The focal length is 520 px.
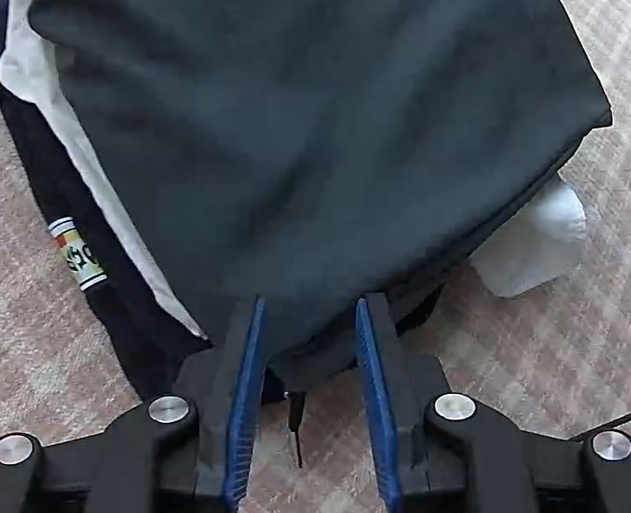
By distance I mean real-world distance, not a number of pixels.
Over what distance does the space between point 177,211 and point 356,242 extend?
56 mm

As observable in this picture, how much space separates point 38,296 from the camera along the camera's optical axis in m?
0.180

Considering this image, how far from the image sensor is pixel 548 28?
0.211m

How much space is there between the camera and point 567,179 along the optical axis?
0.287 meters

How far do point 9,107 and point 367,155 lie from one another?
0.525 ft

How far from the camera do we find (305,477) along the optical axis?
0.187 m

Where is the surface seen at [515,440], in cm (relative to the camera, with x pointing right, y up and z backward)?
(3.0, -2.9, -7.1)

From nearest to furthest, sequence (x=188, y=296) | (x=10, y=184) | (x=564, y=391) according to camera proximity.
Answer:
(x=188, y=296) < (x=10, y=184) < (x=564, y=391)

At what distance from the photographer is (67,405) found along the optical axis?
6.71 inches

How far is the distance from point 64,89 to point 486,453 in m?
0.165

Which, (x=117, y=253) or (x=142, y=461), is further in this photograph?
(x=117, y=253)

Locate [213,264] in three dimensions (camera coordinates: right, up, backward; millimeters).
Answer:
(-30, -3, -154)

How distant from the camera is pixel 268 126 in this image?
0.161m

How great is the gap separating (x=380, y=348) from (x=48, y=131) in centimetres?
16.8

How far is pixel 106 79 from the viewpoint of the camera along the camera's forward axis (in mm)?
154

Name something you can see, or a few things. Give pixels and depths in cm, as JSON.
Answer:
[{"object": "striped tag", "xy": [81, 255], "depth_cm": 18.6}]

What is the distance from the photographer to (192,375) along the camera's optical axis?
0.090 m

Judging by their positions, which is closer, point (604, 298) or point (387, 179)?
point (387, 179)
